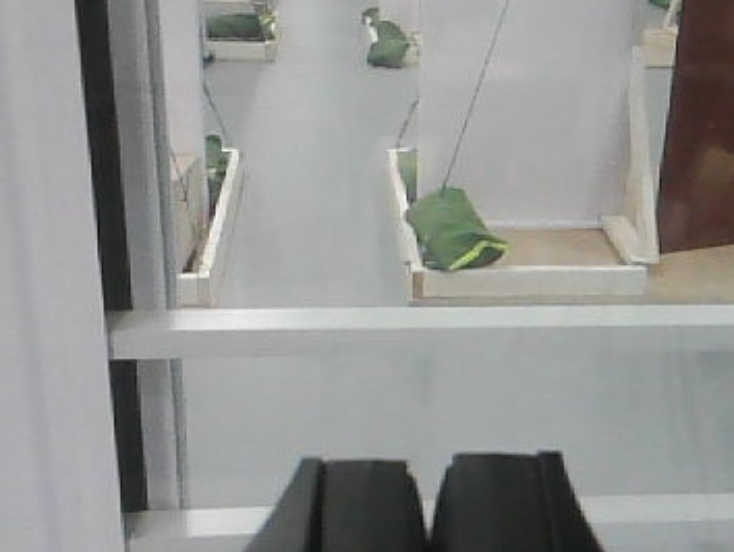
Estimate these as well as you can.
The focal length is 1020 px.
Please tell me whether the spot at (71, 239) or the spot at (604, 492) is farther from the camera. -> The spot at (604, 492).
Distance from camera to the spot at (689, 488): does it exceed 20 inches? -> No.
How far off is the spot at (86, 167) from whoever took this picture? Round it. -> 11 inches.
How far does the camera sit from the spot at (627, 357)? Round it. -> 12 inches.
